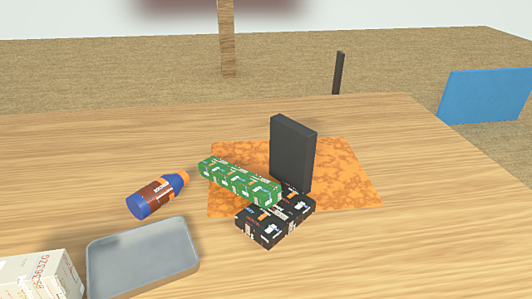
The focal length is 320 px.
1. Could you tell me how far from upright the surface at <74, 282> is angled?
0 deg
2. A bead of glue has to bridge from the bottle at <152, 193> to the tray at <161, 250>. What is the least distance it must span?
0.016 m
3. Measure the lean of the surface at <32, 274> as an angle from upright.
90 deg
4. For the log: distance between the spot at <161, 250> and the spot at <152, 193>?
0.103 m
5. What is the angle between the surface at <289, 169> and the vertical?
0 deg
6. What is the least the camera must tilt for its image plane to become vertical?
34 deg
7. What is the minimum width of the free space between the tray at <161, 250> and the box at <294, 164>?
0.204 m
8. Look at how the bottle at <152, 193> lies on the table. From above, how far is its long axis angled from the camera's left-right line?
54 deg
